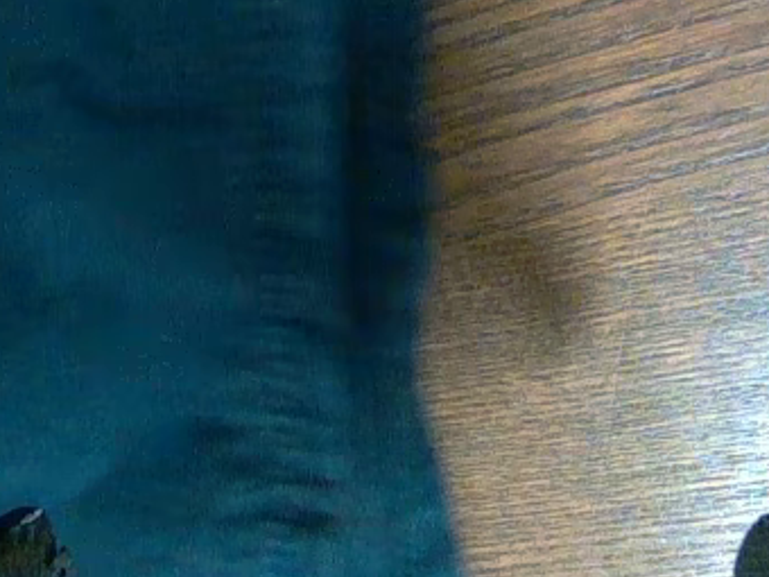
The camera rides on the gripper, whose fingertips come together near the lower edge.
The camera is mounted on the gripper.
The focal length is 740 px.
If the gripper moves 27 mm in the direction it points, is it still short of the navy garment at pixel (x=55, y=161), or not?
yes
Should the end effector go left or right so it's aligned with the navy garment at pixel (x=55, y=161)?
With the gripper as reference, the navy garment at pixel (x=55, y=161) sits to the left.
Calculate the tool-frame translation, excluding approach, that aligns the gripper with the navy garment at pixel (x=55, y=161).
To center the navy garment at pixel (x=55, y=161) on the tool axis, the gripper moves 64 mm to the left and 34 mm up.
